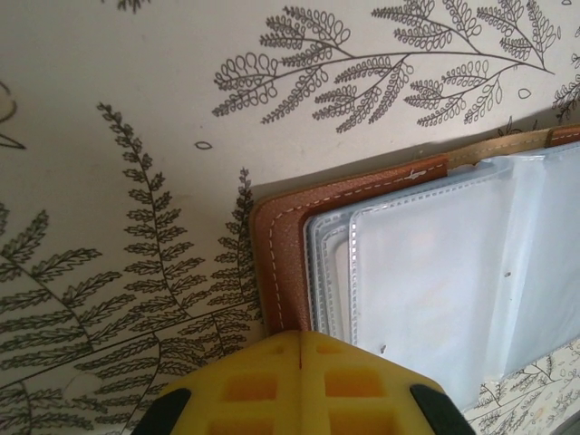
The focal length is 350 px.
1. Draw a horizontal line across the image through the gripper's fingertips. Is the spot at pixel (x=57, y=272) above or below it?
above
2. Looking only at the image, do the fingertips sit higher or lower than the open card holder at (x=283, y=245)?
lower
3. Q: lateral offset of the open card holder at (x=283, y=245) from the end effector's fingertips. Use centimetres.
0.4 cm to the left
